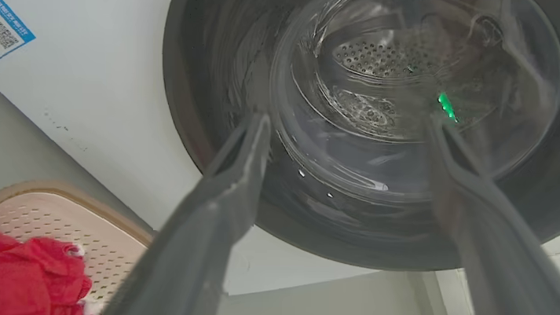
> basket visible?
Yes
